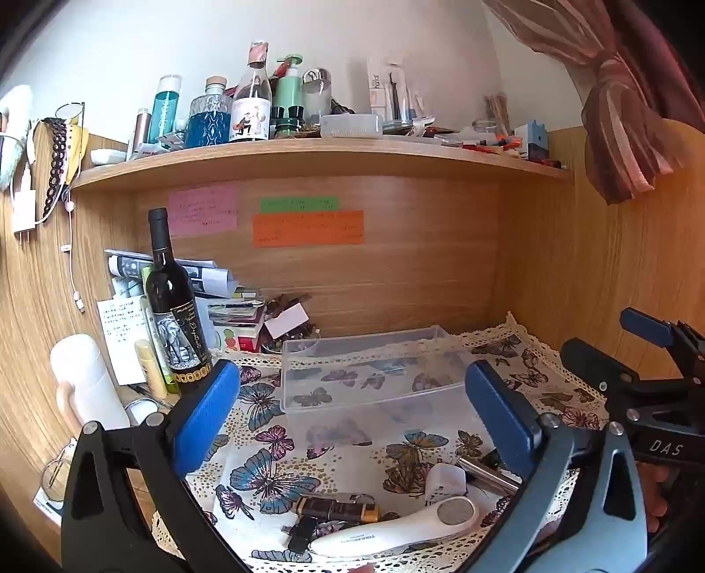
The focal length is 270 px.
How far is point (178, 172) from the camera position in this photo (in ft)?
0.907

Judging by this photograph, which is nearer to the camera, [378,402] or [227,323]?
[378,402]

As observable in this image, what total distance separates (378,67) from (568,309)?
54.7cm

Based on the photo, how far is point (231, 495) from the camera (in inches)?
7.61

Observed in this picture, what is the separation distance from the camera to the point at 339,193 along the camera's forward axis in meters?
0.475

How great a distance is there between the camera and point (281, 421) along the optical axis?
0.314m

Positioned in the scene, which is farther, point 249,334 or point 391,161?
point 249,334

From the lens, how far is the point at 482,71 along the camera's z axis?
447 millimetres

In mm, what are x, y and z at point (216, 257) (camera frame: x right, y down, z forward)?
(-260, -52, 467)

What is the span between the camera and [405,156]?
0.287 m

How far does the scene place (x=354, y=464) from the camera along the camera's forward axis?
25.4cm

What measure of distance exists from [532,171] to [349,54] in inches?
16.71

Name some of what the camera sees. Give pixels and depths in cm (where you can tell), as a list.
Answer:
- butterfly cloth (265, 441): 28.1 cm
- white charger cube (446, 483): 19.1 cm
- metal tube (487, 474): 19.9 cm
- white flask (86, 384)
- dark wine bottle (174, 309): 29.3 cm
- clear plastic box (375, 375)

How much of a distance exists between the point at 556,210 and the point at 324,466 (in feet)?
1.721

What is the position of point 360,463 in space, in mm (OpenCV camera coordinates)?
(8, 200, 255)

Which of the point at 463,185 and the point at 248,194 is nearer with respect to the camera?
the point at 248,194

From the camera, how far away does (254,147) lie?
24.0cm

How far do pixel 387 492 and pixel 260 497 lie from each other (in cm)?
13.1
